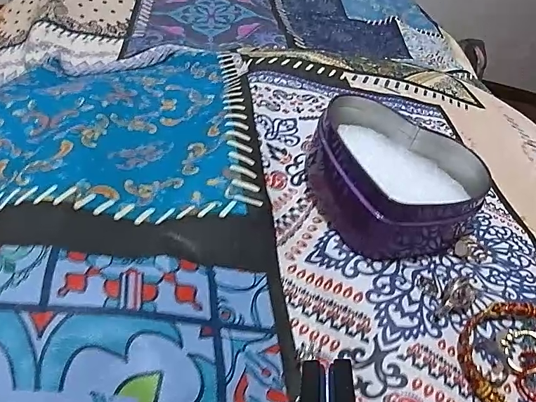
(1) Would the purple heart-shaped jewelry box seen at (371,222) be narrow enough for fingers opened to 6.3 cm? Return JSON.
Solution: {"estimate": false}
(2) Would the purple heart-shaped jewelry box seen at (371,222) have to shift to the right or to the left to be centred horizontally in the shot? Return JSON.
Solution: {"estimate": "left"}
